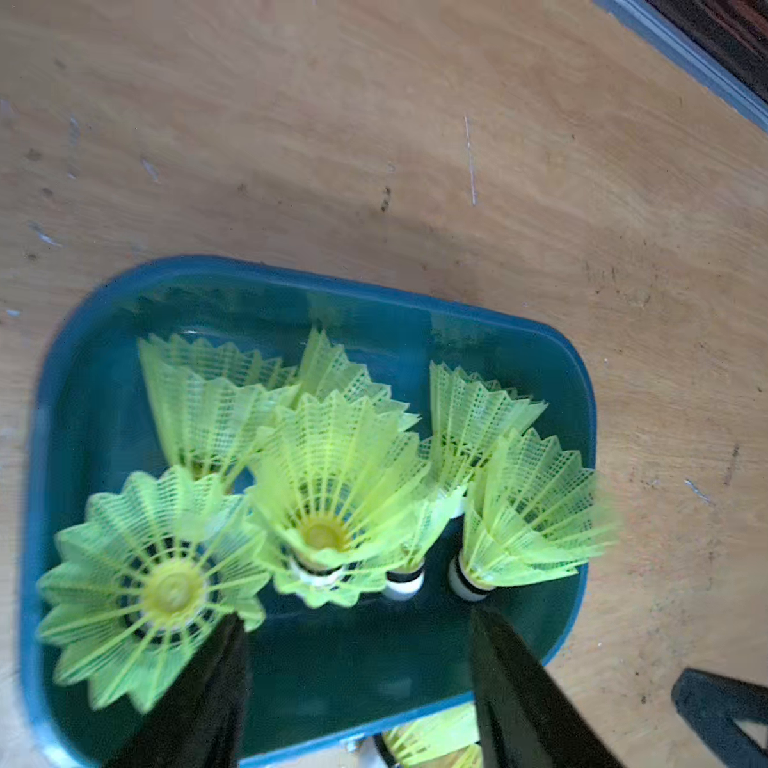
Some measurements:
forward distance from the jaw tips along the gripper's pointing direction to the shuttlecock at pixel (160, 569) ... 4.5cm.
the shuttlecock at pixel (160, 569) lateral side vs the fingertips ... Left.
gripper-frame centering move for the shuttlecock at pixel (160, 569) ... Left: 6.5cm / down: 3.3cm.
